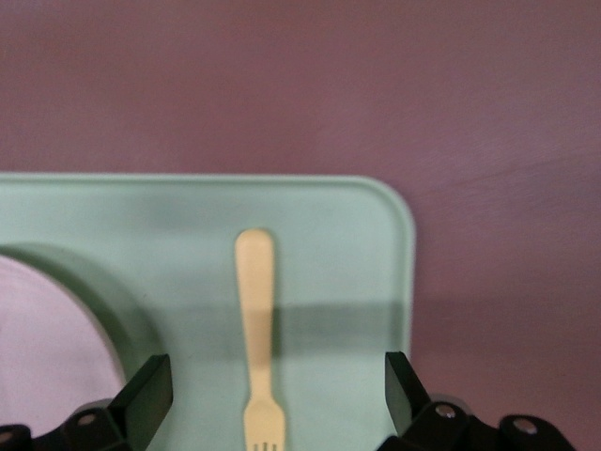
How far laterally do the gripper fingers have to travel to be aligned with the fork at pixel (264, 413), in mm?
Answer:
Around 13 millimeters to the left.
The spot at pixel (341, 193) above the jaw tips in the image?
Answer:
Yep.
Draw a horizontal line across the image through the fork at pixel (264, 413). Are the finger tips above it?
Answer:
Yep.
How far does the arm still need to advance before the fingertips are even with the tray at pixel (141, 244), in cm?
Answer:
6.6 centimeters in the pointing direction.
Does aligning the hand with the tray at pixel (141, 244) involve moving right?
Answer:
nope
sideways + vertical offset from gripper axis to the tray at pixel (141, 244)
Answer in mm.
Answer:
Move 88 millimeters to the left and 42 millimeters up.
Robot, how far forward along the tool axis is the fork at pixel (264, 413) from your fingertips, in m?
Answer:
Looks like 0.056 meters.
